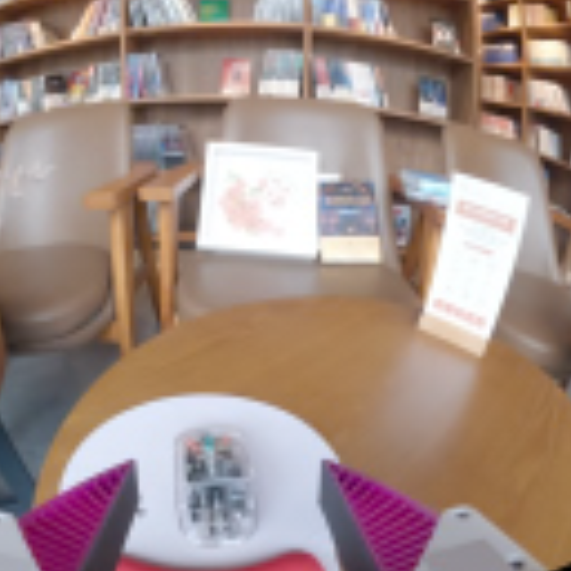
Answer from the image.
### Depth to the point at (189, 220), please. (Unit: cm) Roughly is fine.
203 centimetres.

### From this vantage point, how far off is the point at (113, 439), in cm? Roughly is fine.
31 centimetres.

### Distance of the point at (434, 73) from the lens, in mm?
1890 millimetres.

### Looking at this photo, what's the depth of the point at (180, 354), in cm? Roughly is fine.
44 centimetres.

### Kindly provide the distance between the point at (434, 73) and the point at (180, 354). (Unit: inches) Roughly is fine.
87 inches.

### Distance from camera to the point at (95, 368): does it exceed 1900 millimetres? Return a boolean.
False

